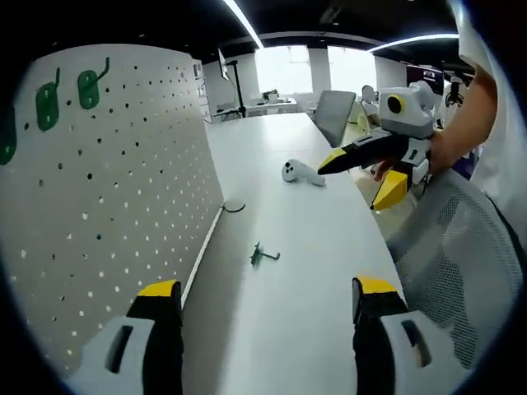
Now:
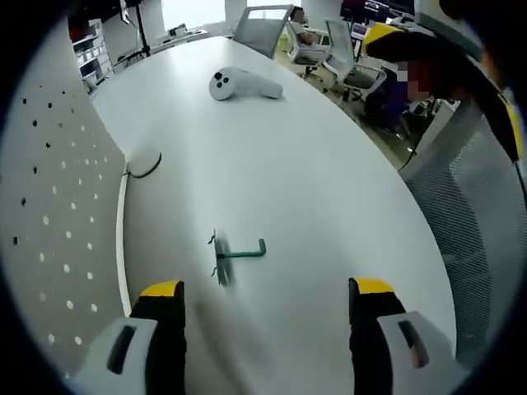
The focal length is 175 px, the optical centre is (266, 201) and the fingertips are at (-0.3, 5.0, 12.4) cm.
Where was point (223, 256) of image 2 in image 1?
[258, 252]
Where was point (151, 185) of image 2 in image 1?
[235, 219]
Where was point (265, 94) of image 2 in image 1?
[314, 182]
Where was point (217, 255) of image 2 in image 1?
[255, 251]
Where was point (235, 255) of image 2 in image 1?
[263, 254]
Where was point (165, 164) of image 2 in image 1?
[246, 210]
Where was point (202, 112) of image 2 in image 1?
[274, 183]
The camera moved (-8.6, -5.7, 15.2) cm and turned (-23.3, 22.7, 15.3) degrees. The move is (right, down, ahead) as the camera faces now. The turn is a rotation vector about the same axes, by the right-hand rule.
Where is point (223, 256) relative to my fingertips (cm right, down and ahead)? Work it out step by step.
Match in image 1: (258, 252)
Lens distortion: small
Corrected for the turn = (258, 252) rotated by (23.3, -22.7, -15.3) degrees = (190, 191)
Disparity in y = 191 - 256 = -65 px
Pixels from centre = 191 - 201 = -10 px
Depth = (focal length * move down - pixels from centre * move ahead) / disparity = (175 * (-5.7) - (-10) * 15.2) / (-65) = (-997.5 - (-152)) / (-65) = -845.5 / (-65) = 13.0 cm
Right of the camera: about -3.4 cm
Down from the camera: about 4.3 cm
From the fingertips = (right, down, depth) - fingertips = (-3.4, 4.3, 13.0) - (-0.3, 5.0, 12.4) = (-3.1, -0.7, 0.6) cm
Is that point where the fingertips would close? maybe
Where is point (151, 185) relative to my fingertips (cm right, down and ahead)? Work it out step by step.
Match in image 1: (235, 219)
Lens distortion: too large to triangulate
Estimated depth: about 17.4 cm
Right of the camera: about -13.7 cm
Down from the camera: about -1.9 cm
From the fingertips = (right, down, depth) - fingertips = (-13.7, -1.9, 17.4) - (-0.3, 5.0, 12.4) = (-13.4, -6.9, 5.0) cm
Is that point where the fingertips would close? no
